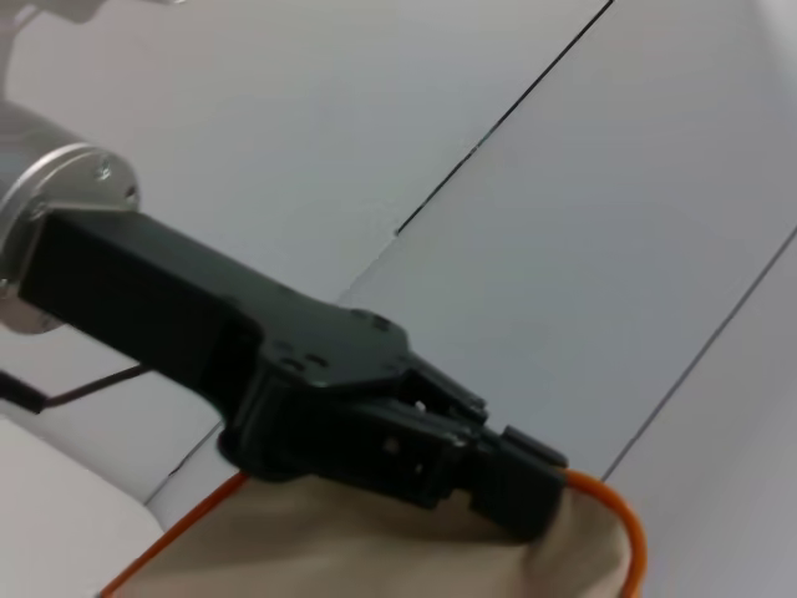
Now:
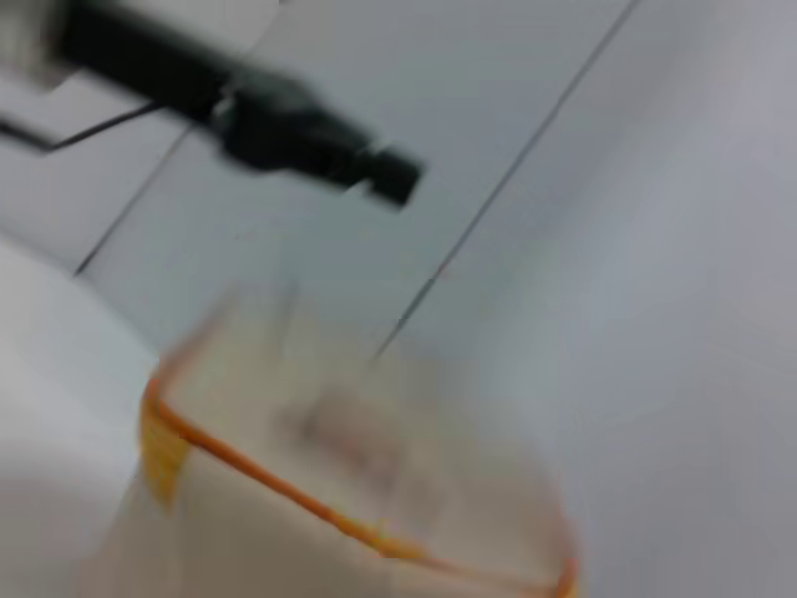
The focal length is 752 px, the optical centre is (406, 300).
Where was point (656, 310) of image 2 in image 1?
out of view
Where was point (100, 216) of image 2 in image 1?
[169, 446]
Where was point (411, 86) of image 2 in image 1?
[514, 332]
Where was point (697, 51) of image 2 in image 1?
out of view
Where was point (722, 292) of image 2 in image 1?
out of view
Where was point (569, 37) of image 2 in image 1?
[699, 293]
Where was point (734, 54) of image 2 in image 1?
out of view
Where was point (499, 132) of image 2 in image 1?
[616, 392]
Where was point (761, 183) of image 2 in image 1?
out of view
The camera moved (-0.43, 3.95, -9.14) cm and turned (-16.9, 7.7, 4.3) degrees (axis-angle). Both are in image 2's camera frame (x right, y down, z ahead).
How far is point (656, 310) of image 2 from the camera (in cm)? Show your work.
Same point in image 1: out of view, so can't triangulate
Depth: about 59.7 cm
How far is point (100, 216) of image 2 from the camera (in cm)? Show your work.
Same point in image 1: (169, 446)
Lens distortion: small
Without the rotation = (169, 446) rotated by (16.9, -7.7, -4.3) degrees = (61, 246)
Shift in x = 61 - 100 = -39 px
Pixels from centre = 61 - 406 = -345 px
Depth = (focal length * move right - pixels from centre * move ahead) / shift = (752 * (-0.43) - (-345) * (-9.14)) / (-39) = (-323.36 - 3153.3) / (-39) = -3476.66 / (-39) = 89.1 cm
